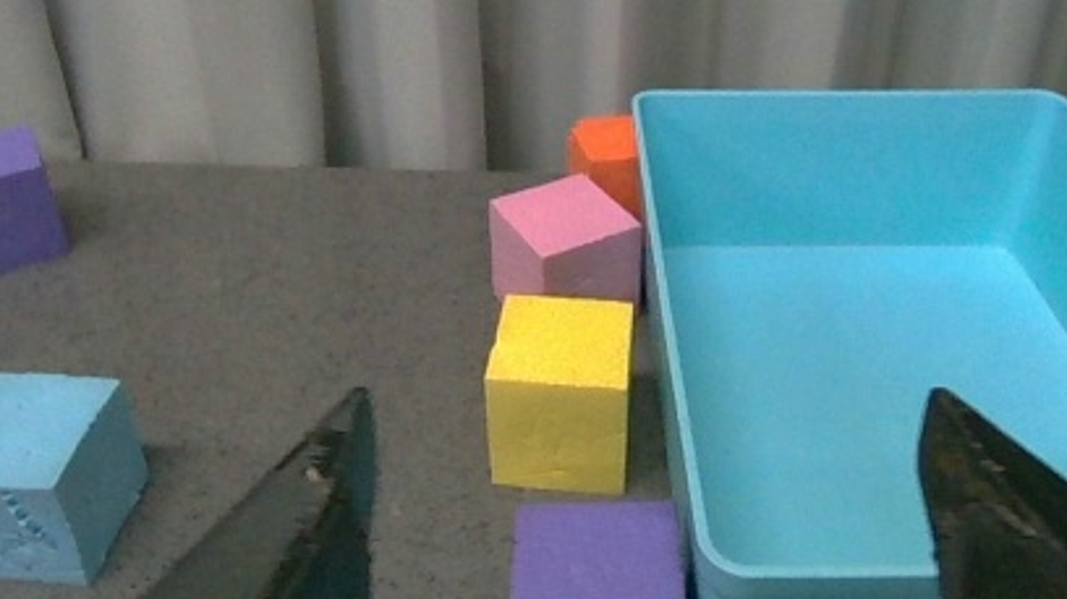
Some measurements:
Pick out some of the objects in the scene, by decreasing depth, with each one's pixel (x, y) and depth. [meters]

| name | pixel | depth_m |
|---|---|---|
| orange block | [605, 150] | 0.605 |
| pink block | [563, 236] | 0.529 |
| yellow block | [558, 370] | 0.437 |

